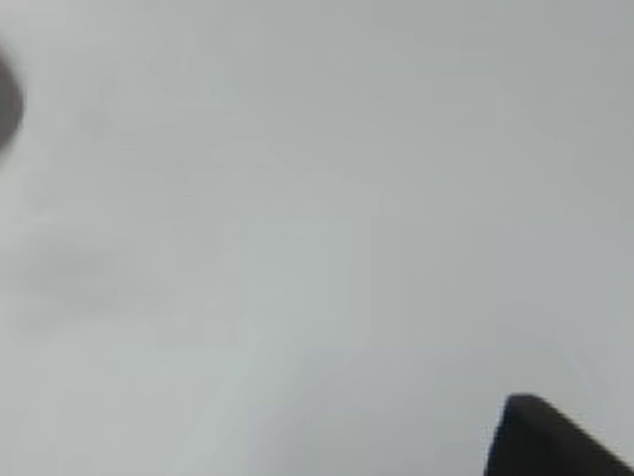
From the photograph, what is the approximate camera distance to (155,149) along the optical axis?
35.8 centimetres

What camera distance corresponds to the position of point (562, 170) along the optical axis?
0.376 metres

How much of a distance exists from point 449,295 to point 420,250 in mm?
20

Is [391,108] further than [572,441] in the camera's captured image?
Yes

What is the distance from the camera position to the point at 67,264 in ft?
1.144

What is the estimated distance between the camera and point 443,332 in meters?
0.365

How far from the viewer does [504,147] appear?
37.4cm

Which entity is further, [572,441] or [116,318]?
[116,318]

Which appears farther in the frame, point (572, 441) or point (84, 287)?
point (84, 287)

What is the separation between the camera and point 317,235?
363 mm

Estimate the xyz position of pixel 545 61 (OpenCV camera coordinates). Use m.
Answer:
(0.087, -0.067, 0.379)

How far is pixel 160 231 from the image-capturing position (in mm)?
355

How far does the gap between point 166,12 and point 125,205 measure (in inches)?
2.94

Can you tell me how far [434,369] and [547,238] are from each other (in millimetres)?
66

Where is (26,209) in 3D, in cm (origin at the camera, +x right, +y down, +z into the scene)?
(-10.8, -1.1, 34.9)

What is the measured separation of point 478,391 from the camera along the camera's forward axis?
14.34 inches

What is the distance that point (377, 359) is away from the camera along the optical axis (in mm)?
360

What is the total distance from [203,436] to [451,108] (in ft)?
0.511

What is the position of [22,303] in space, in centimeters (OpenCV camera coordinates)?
(-10.8, 2.4, 34.5)

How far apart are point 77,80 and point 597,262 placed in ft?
0.685

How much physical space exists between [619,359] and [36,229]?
0.225 m
